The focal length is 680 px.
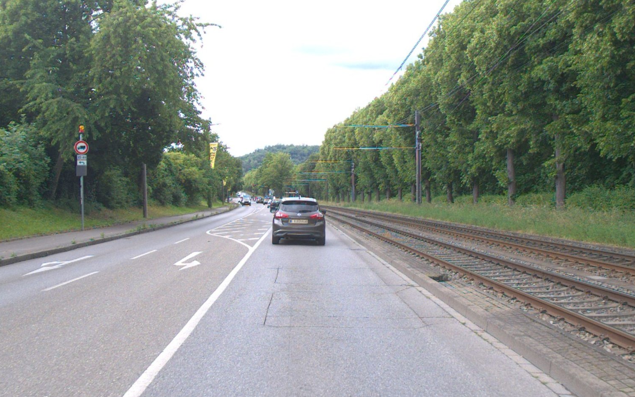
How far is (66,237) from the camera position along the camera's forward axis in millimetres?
26571

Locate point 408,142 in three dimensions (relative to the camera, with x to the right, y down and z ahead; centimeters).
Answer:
(888, -521, 6658)

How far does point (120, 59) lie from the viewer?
32695mm

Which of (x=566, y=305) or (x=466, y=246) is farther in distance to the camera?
(x=466, y=246)

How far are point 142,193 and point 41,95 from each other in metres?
21.3

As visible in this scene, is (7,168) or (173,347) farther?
(7,168)

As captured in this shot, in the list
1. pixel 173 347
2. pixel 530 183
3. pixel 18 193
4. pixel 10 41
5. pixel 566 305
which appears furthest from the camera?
pixel 530 183

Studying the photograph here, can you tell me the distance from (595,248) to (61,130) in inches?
995

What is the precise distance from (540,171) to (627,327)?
33722 mm

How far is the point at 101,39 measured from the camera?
32.6m

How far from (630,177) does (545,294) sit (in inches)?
867

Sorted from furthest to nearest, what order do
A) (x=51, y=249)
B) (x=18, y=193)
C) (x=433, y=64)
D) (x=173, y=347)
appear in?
1. (x=433, y=64)
2. (x=18, y=193)
3. (x=51, y=249)
4. (x=173, y=347)

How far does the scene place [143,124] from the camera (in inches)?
1635

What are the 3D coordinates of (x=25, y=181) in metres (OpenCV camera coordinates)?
(-13.76, -0.78, 32.27)

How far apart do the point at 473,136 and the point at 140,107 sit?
24.6m

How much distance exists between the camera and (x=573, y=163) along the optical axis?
114 ft

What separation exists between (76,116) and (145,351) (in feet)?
97.5

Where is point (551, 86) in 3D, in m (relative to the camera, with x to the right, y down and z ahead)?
(10.93, -4.98, 31.82)

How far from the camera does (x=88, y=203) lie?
1616 inches

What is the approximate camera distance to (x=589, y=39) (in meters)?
26.8

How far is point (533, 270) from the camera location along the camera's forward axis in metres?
14.8

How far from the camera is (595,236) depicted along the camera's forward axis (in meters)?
22.6

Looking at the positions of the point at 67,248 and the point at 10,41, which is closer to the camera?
the point at 67,248
